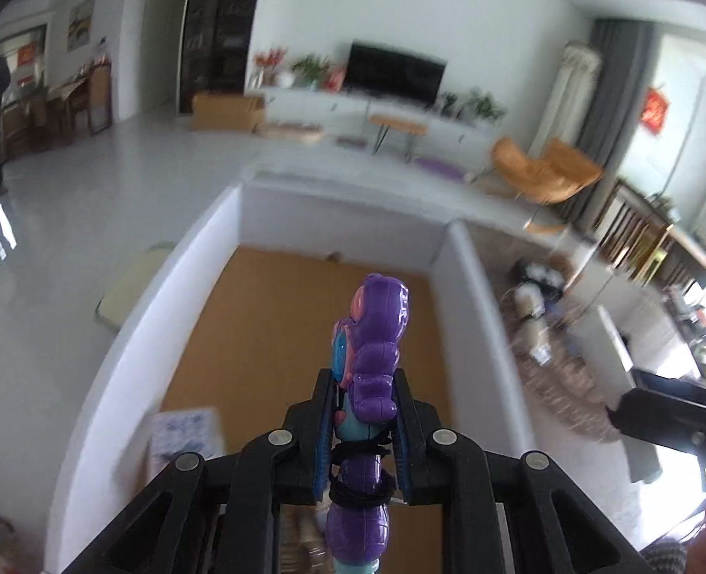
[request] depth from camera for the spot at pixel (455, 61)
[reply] 221.3 cm
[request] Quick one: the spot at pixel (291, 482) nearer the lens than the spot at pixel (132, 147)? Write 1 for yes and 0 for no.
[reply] 1
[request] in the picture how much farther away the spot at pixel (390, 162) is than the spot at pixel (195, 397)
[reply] 215.6 cm
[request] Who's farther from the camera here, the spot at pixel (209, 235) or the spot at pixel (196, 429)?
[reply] the spot at pixel (209, 235)
